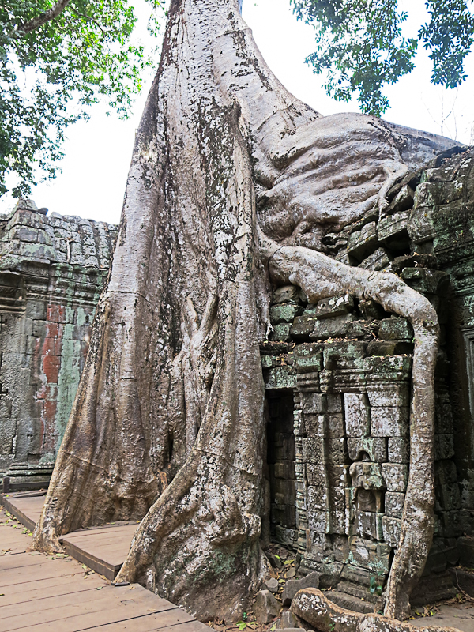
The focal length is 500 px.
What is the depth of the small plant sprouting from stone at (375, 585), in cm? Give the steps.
Edge pixels: (373, 575), (372, 594)
Real size ≈ 10.3 cm
Size in pixels = sqrt((373 - 372)^2 + (594 - 575)^2) = 19 px
Depth = focal length * real size / size in pixels = 500 * 10.3 / 19 = 271.1 cm
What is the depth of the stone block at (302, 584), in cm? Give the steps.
Edge pixels: (281, 597), (319, 574)
Real size ≈ 25.5 cm
Size in pixels = sqrt((319 - 281)^2 + (597 - 574)^2) = 44 px
Depth = focal length * real size / size in pixels = 500 * 25.5 / 44 = 289.8 cm
